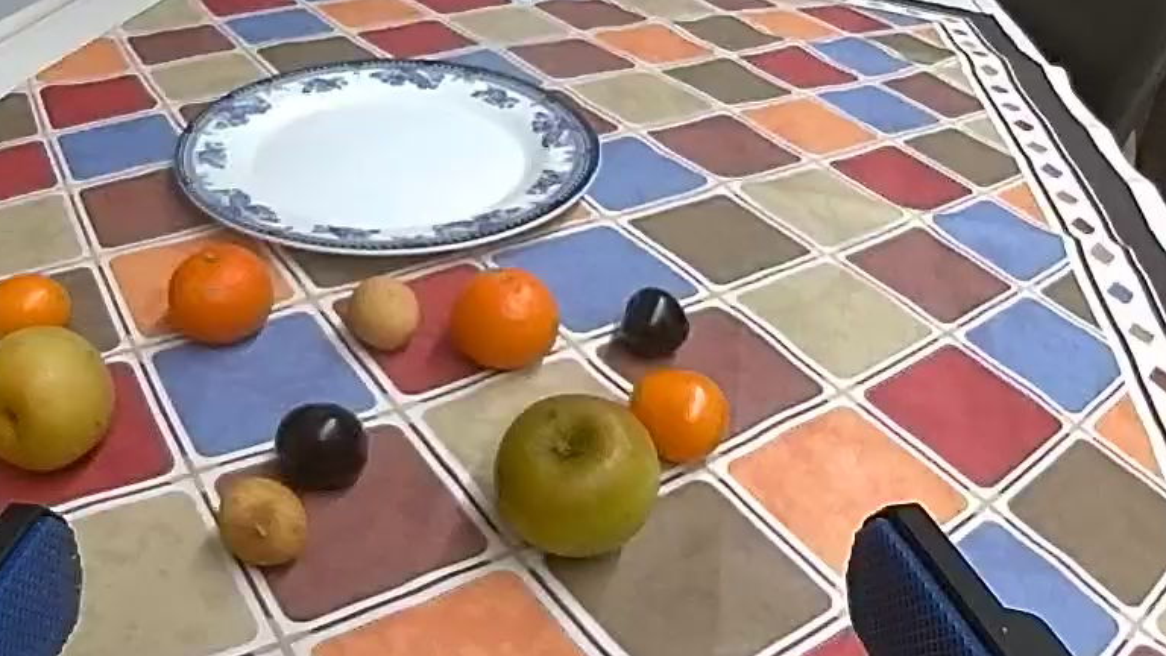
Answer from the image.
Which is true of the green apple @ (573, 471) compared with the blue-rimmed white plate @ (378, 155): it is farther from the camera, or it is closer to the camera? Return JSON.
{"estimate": "closer"}
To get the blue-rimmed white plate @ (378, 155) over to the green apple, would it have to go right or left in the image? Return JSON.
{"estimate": "right"}
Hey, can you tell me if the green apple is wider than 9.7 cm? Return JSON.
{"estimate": false}
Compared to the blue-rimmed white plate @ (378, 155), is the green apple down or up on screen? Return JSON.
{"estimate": "down"}
